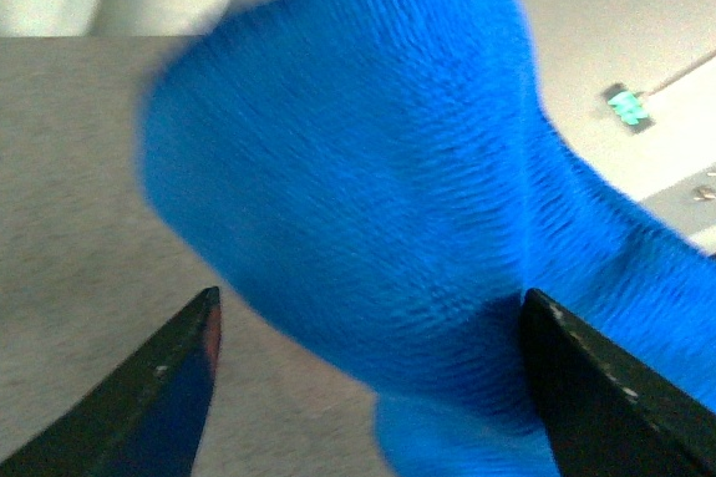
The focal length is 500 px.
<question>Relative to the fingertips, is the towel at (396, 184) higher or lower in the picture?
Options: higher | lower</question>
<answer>higher</answer>
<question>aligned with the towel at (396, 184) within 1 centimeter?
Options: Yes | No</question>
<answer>No</answer>
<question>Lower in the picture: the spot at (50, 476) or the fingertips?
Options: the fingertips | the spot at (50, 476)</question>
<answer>the spot at (50, 476)</answer>
